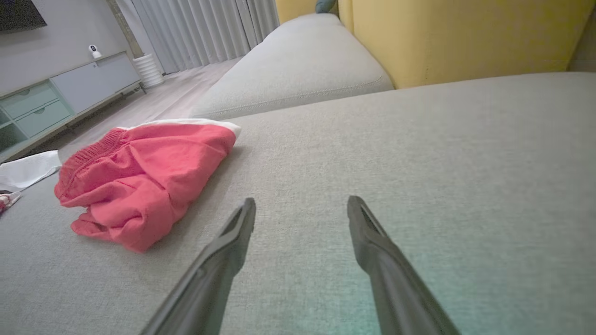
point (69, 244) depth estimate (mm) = 219
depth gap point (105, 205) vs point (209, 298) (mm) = 122
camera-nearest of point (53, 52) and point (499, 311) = point (499, 311)
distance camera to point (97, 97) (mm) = 2143
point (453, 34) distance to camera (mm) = 403
